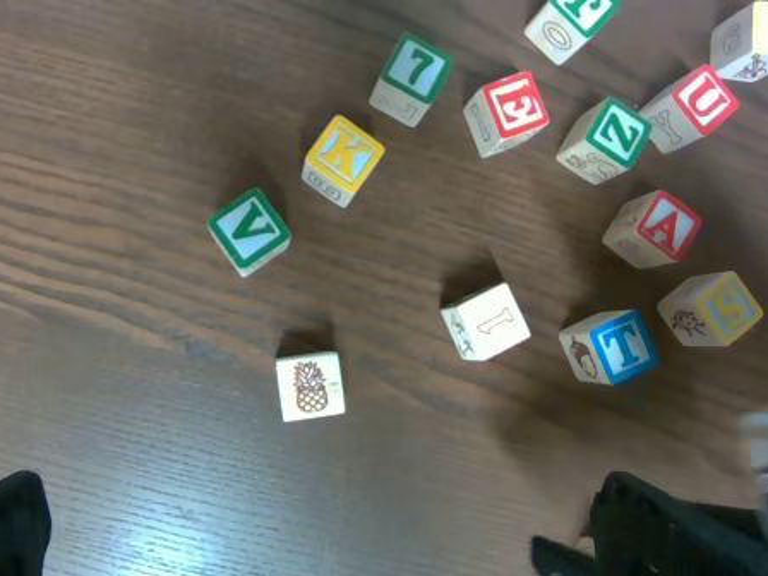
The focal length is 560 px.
Suppose the yellow block at (343, 155) got nudged directly toward the red-faced cube at (504, 110). Would it move to the left or right in the image?
right
To carry the yellow-faced cube at (710, 309) over to the white picture cube at (486, 319), should the arm head toward the left side of the frame?
yes
Suppose the yellow block at (343, 155) is to be moved into the yellow-faced cube at (710, 309)'s column of the photo. Is the needed shift toward the left?
no
Relative to the red-faced cube at (504, 110), is steering to the right a move toward or away from it?
toward
Suppose the gripper picks items starting from the bottom of the frame and working up. Which of the yellow-faced cube at (710, 309) or the red-faced cube at (504, 110) does it pick first?
the yellow-faced cube
